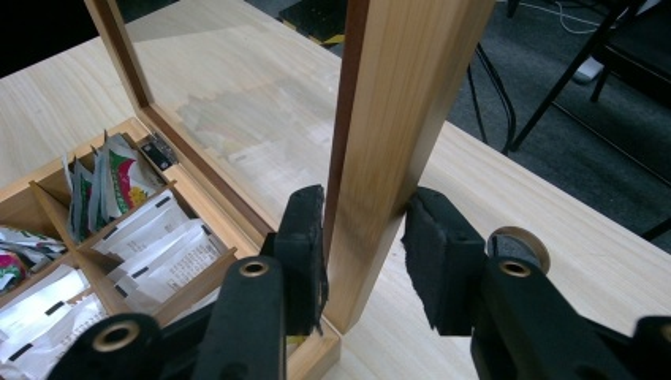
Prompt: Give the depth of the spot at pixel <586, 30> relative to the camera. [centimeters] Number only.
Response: 152.1

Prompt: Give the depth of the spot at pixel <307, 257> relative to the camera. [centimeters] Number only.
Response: 7.3

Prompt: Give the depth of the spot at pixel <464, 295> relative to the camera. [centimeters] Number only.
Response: 7.5

